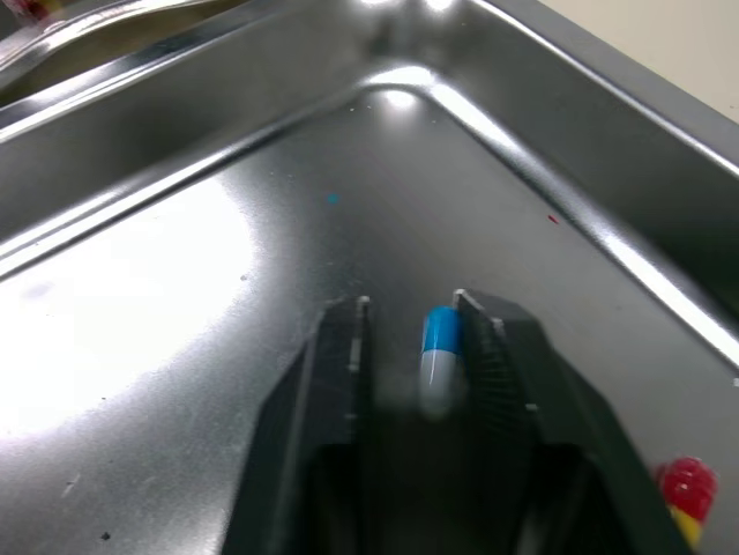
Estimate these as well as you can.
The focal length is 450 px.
more distant: point (293,61) or point (605,426):
point (293,61)
point (293,61) to point (441,365) dist:
9.9 cm
point (700,113) depth from viewpoint:
9.9 cm
estimated depth of point (47,287):
11.5 cm
sensor-to-point (441,365) distance:
9.5 cm
distance between point (152,480) and point (605,426):
8.5 cm
point (62,534) distance from lens:
8.6 cm
measured depth of point (152,480):
9.0 cm
